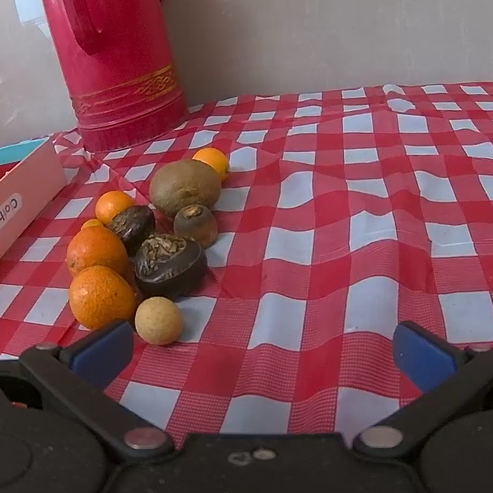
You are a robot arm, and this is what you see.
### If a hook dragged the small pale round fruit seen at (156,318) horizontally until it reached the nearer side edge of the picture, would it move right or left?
left

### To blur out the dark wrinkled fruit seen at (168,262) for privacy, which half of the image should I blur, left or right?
left

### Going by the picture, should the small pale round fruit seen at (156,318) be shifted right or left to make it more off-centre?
left

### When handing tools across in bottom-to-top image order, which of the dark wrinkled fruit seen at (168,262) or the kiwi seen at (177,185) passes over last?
the kiwi

